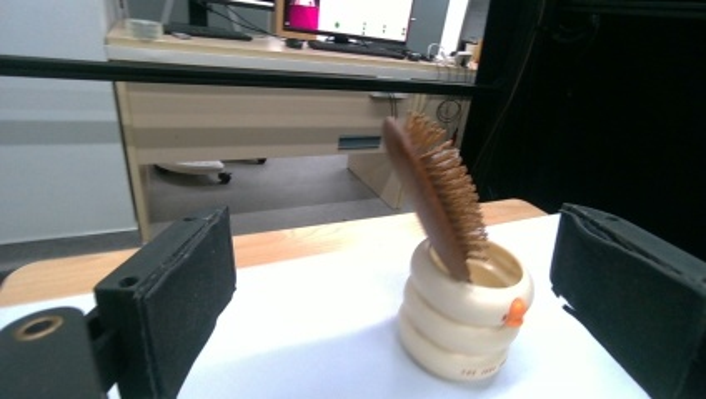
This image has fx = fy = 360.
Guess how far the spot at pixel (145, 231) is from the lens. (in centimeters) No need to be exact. ~137 centimeters
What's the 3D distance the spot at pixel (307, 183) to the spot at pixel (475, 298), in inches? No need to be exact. ~70 inches
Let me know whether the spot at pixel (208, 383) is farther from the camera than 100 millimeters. Yep
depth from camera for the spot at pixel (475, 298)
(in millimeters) ~264 millimeters
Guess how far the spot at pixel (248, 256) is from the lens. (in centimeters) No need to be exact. ~44 centimeters
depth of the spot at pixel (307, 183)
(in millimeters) ~2000 millimeters
